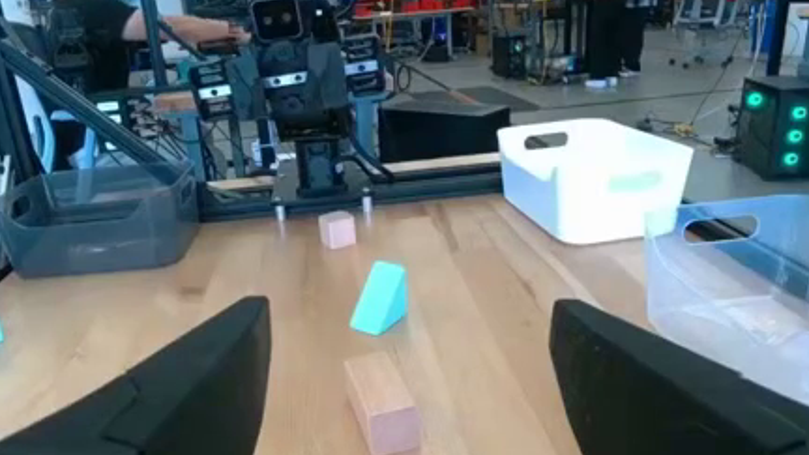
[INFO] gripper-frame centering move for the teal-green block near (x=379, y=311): Right 0.008 m and down 0.170 m.
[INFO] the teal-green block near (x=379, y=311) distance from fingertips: 0.376 m.
